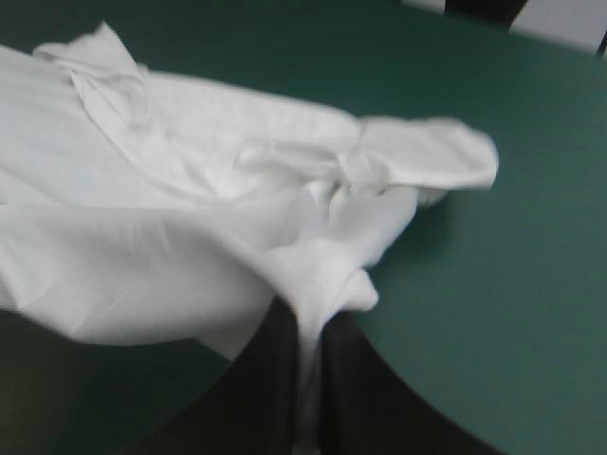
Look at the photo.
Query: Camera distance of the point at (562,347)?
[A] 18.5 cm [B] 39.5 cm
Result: B
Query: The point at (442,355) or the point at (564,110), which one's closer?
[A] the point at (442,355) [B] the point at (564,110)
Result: A
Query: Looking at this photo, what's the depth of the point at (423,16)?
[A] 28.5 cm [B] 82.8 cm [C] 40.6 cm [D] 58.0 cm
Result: D
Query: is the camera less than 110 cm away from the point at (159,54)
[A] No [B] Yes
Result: B
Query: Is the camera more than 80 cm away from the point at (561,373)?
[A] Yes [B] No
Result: B
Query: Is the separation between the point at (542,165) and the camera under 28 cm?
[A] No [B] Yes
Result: A
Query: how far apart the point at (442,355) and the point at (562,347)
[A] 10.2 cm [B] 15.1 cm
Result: A
